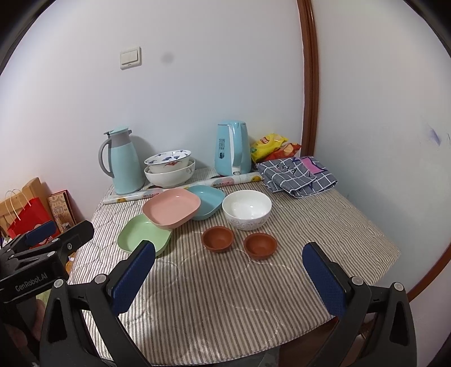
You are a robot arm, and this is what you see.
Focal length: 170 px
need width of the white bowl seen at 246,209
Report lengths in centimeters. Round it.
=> Around 12 cm across.
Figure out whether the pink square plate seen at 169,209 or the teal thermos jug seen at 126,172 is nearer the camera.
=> The pink square plate, it seems.
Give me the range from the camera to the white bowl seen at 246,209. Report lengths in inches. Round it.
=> Somewhere near 18 in.
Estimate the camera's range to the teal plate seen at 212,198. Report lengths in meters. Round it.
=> 0.54 m, roughly.
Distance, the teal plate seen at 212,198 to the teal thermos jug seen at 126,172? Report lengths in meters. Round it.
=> approx 0.33 m
